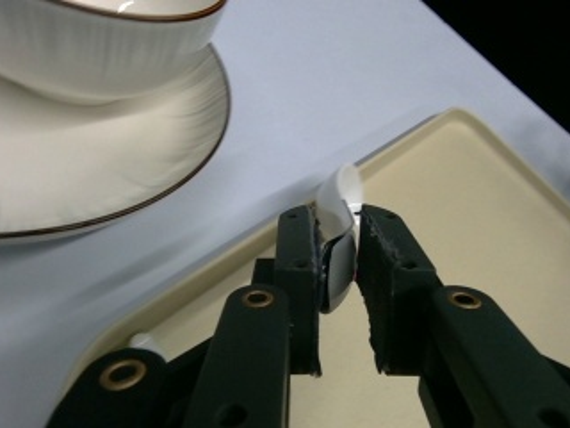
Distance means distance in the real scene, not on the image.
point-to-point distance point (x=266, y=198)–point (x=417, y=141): 15.1 centimetres
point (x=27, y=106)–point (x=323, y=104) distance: 18.5 centimetres
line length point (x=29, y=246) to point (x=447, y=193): 25.5 centimetres
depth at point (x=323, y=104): 28.6 centimetres
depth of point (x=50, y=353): 13.1 centimetres
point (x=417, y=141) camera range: 29.6 centimetres
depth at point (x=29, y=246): 14.8 centimetres
